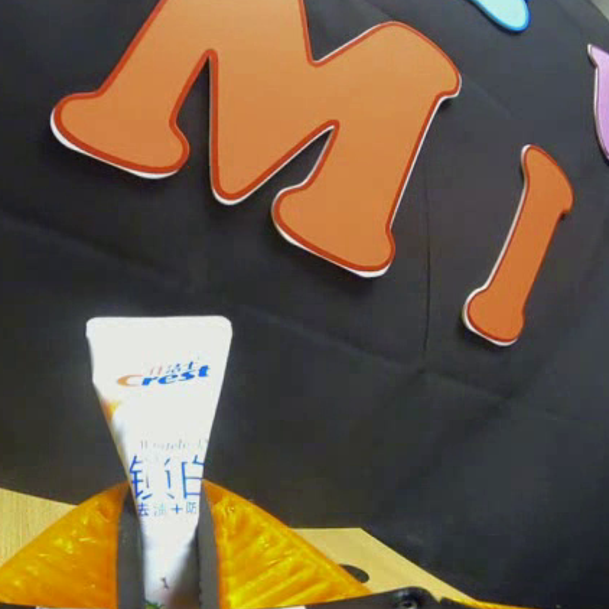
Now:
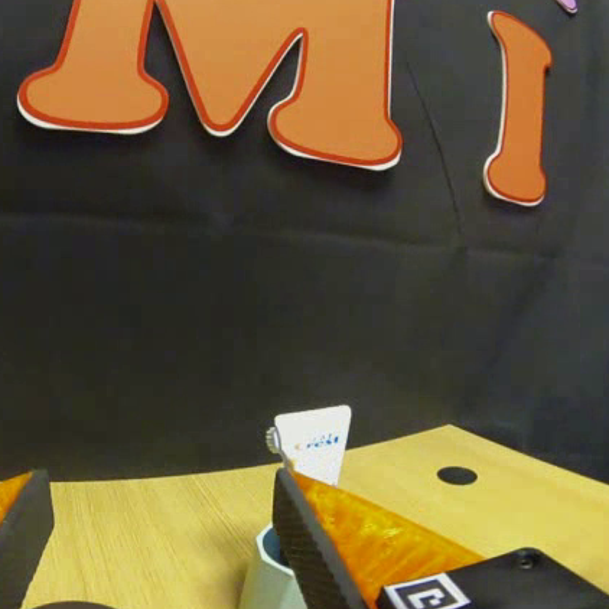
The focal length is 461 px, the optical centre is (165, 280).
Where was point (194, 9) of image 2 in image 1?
[241, 76]
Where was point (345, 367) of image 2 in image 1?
[274, 450]
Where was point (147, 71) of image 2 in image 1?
[178, 123]
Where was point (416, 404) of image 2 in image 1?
[332, 502]
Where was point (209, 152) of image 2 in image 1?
[211, 215]
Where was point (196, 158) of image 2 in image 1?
[197, 217]
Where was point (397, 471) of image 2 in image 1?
hidden
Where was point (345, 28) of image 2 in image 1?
[377, 131]
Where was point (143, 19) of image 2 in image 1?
[192, 72]
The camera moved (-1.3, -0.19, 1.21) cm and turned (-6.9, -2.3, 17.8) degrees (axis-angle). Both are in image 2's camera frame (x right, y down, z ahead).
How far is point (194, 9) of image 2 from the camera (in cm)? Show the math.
Same point in image 1: (241, 76)
Lens distortion: too large to triangulate
Depth by eye ~ 33.8 cm
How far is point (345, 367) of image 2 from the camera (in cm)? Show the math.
Same point in image 1: (274, 450)
Lens distortion: too large to triangulate
Depth by eye ~ 50.1 cm
